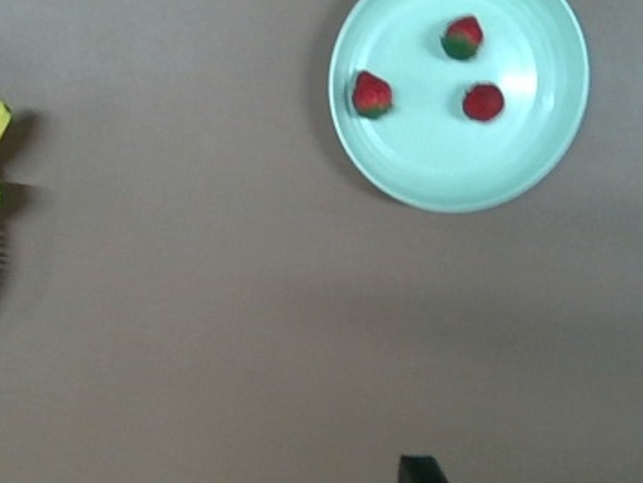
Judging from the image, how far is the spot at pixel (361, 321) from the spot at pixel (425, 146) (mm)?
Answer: about 158 millimetres
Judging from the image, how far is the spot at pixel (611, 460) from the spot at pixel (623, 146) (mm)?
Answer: about 277 millimetres
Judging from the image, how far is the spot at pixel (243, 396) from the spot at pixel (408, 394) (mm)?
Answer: about 146 millimetres
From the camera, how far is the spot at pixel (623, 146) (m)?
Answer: about 0.605 metres
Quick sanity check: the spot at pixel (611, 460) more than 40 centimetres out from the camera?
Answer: yes
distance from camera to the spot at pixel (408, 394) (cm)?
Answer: about 63.7 centimetres
